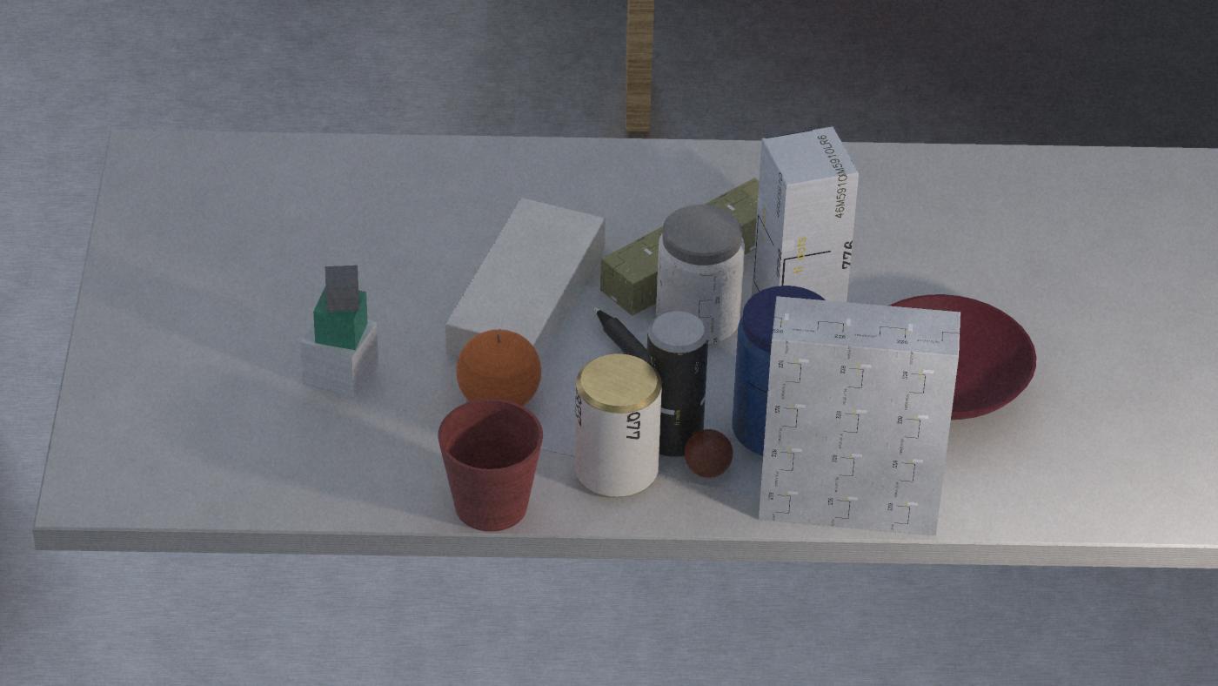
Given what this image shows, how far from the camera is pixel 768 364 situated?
2.70 metres

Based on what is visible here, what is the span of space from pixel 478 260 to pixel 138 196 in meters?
0.34

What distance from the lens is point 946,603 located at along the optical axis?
3795 millimetres

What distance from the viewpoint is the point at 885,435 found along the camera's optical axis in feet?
8.65

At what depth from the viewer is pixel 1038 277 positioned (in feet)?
9.73

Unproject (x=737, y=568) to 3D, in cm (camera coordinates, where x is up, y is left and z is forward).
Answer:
(-27.7, -15.8, 383.1)

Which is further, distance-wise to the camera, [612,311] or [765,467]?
[612,311]

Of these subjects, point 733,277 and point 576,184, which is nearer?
point 733,277

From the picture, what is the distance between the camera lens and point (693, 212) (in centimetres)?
285.1

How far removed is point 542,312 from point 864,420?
1.223 feet

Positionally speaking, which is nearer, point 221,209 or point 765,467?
point 765,467

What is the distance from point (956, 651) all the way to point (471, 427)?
1.20 m

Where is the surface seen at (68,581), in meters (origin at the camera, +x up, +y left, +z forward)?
(-0.290, 0.657, 3.793)

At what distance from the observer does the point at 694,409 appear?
2.74 metres

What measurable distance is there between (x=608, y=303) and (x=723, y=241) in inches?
6.20

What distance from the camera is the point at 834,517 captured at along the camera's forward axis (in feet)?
8.88

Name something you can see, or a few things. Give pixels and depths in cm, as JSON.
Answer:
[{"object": "block", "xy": [339, 324], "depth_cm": 277.9}, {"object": "can", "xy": [617, 425], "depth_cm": 267.3}]

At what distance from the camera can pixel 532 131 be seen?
4.46 meters
